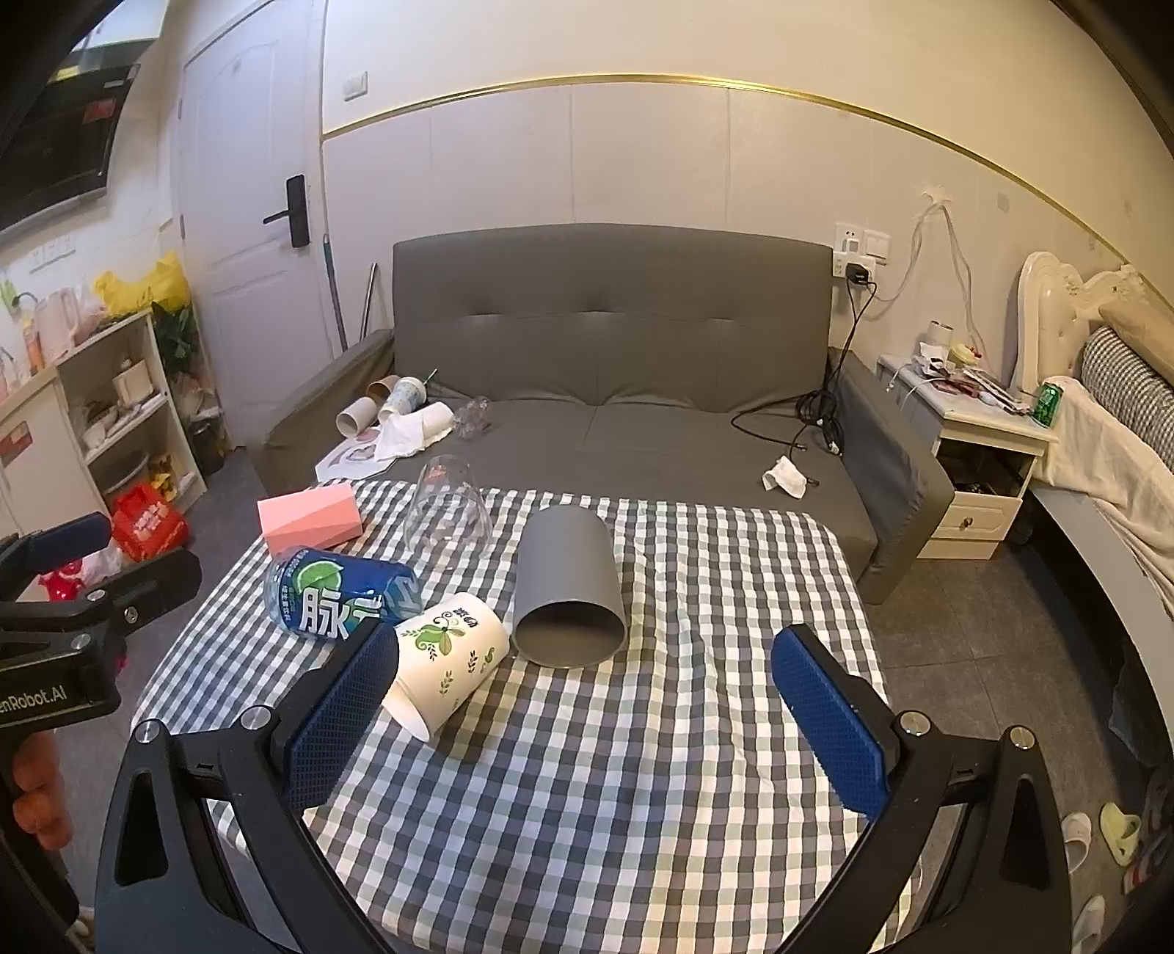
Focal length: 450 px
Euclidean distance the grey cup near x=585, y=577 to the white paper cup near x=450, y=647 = 9 cm
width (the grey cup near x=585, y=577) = 6 cm
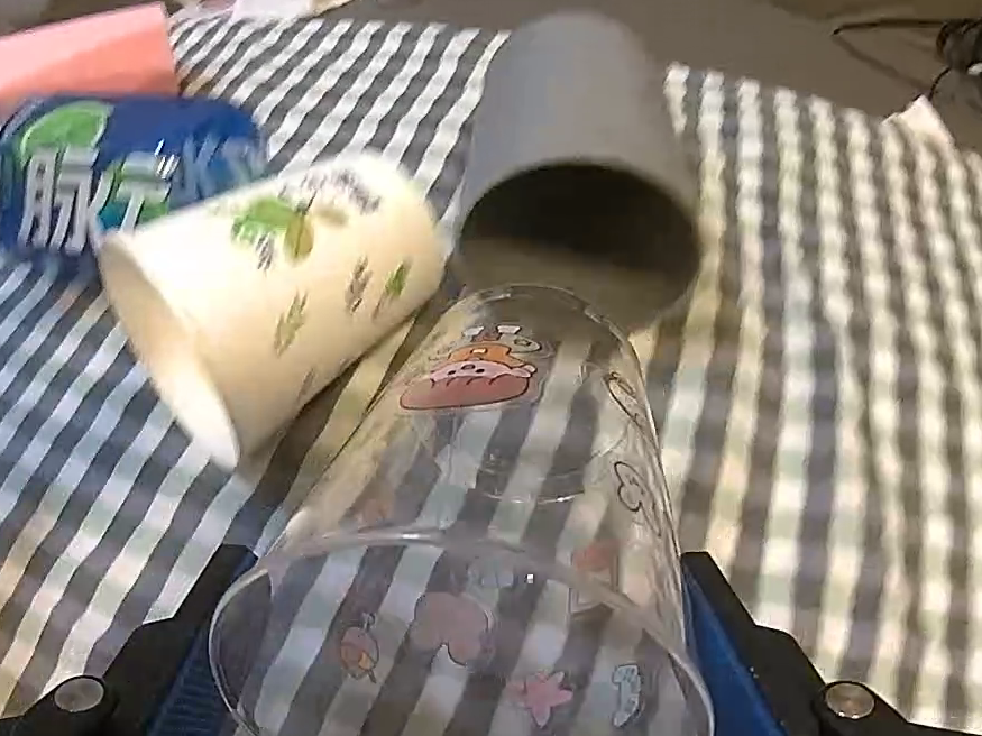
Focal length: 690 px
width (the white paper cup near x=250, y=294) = 6 cm
